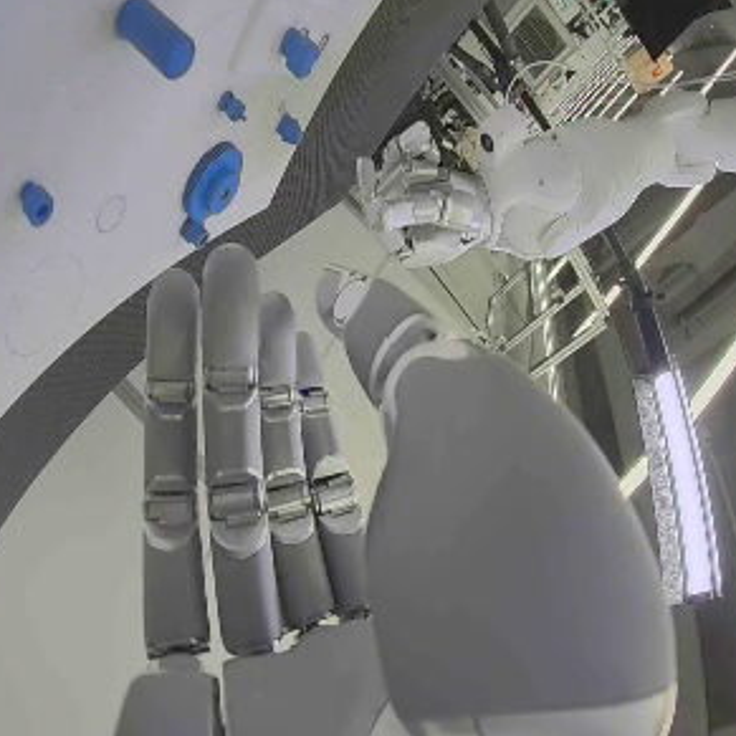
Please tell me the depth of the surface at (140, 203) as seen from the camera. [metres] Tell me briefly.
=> Roughly 0.217 m from the viewpoint.
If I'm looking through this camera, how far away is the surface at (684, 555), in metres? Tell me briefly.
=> The depth is 0.420 m.
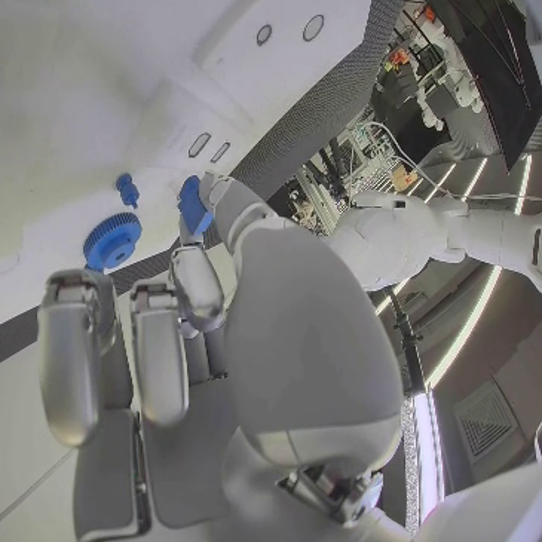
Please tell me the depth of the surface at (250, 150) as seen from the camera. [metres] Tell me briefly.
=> Roughly 0.247 m from the viewpoint.
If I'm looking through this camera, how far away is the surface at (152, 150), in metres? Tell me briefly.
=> The depth is 0.120 m.
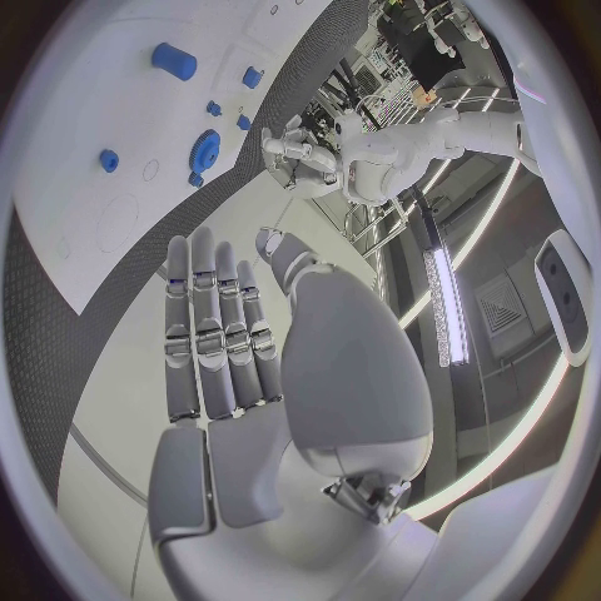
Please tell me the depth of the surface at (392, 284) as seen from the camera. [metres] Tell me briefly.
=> Roughly 2.595 m from the viewpoint.
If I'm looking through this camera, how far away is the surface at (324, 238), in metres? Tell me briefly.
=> The depth is 1.339 m.
